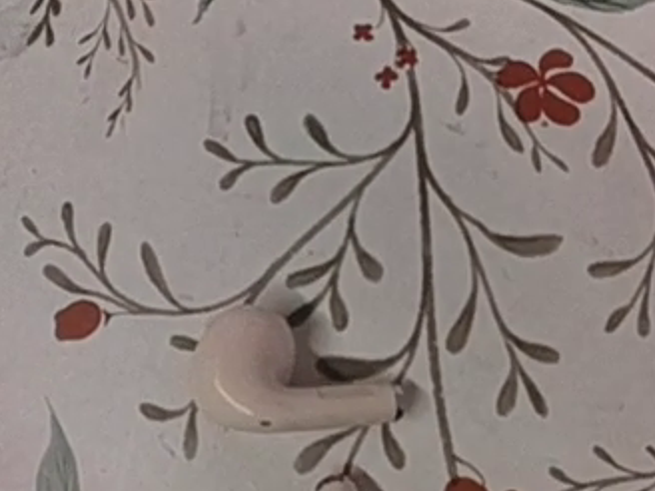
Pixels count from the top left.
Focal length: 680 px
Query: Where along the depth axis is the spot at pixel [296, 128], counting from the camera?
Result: Approximately 0.117 meters.
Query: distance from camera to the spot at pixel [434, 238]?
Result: Somewhere near 0.106 meters.
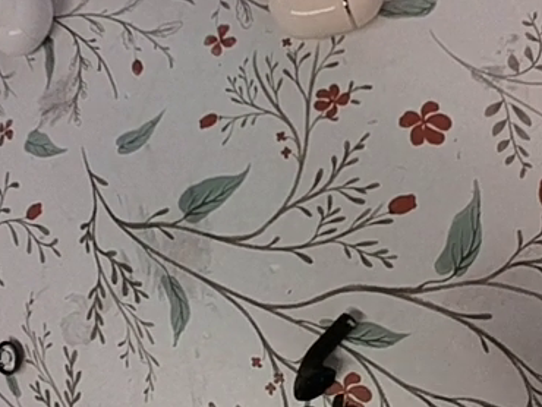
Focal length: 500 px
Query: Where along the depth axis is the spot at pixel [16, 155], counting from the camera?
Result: Approximately 0.235 meters.
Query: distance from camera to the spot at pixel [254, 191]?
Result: Somewhere near 0.183 meters.
